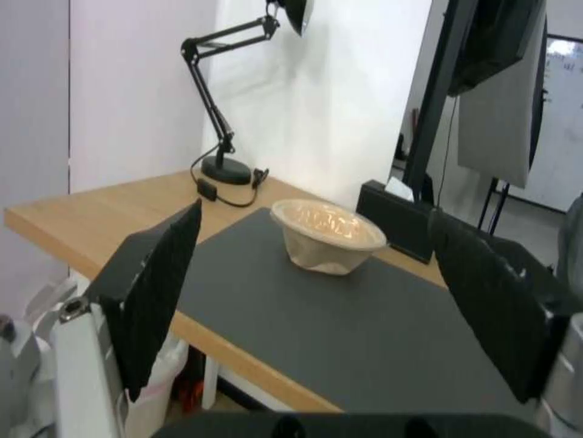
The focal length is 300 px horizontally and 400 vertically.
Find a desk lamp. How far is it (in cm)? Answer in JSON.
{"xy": [223, 169], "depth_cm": 83.7}
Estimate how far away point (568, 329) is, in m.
0.073
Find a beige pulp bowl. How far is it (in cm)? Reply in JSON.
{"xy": [328, 239], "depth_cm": 47.3}
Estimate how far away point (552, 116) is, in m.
2.237
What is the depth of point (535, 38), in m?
1.414
